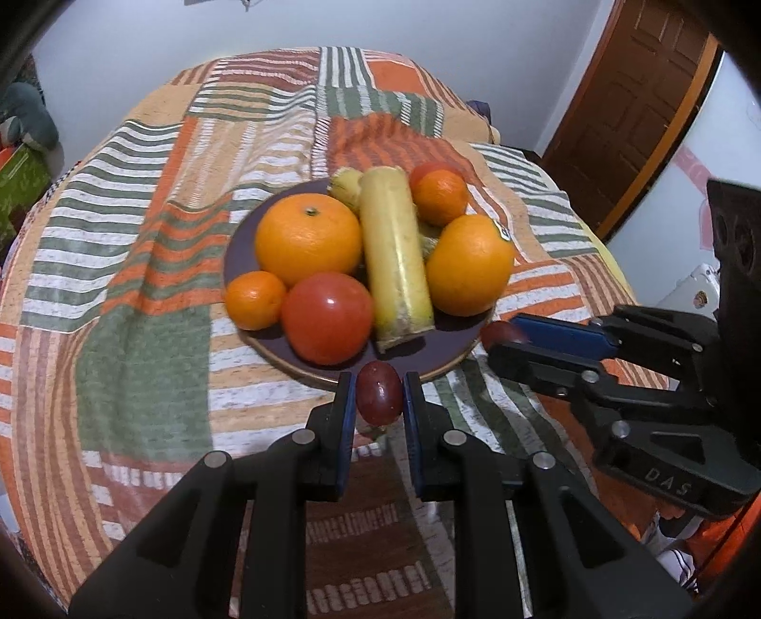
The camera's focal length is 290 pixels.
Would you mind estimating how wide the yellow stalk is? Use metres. 0.032 m
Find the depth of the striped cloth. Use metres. 0.160 m
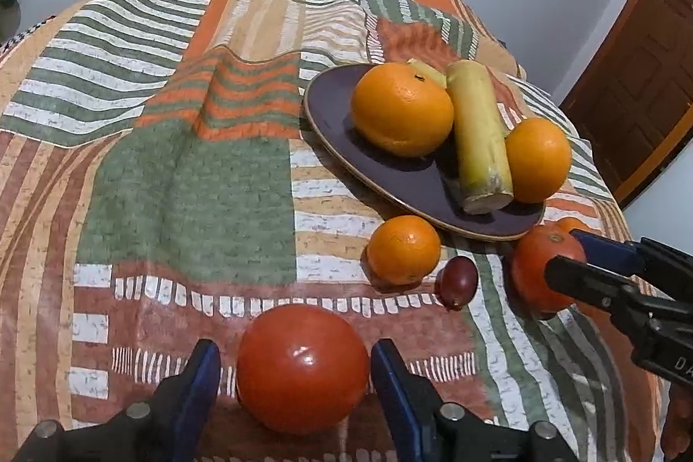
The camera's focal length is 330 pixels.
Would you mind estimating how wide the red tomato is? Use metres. 0.044 m
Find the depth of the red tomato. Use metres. 0.095 m
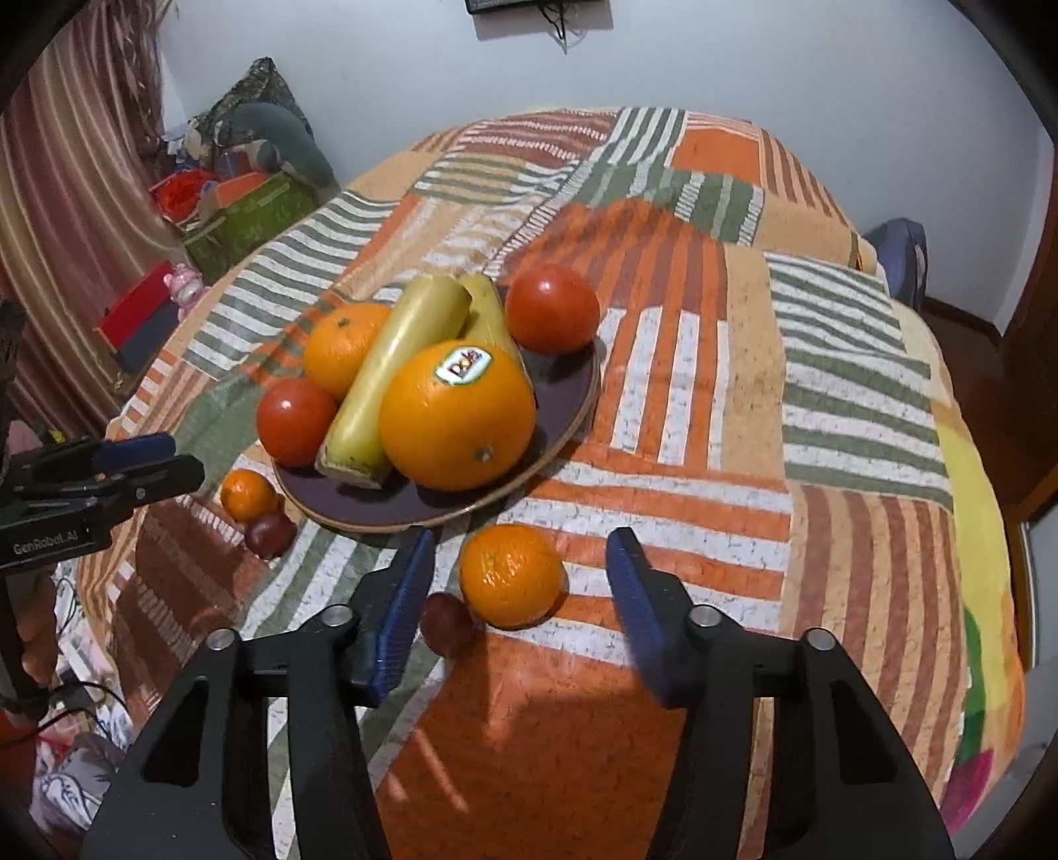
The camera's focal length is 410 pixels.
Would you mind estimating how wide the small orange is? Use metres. 0.036 m
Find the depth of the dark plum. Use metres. 0.132 m
